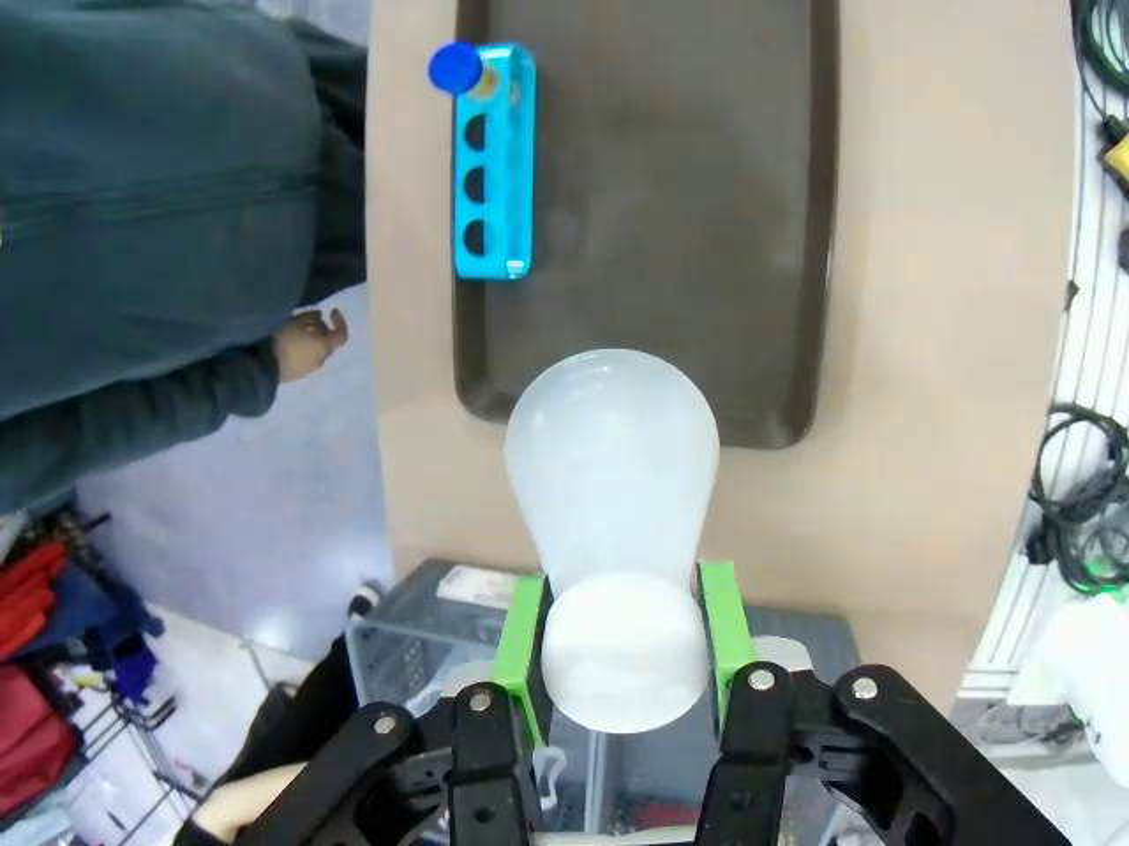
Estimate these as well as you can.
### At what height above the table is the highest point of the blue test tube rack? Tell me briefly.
It reaches 0.117 m.

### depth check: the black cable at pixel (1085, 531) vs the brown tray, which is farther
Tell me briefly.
The more distant is the black cable.

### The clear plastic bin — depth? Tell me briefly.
It's about 0.561 m away.

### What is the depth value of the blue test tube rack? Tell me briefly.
Estimated at 0.405 m.

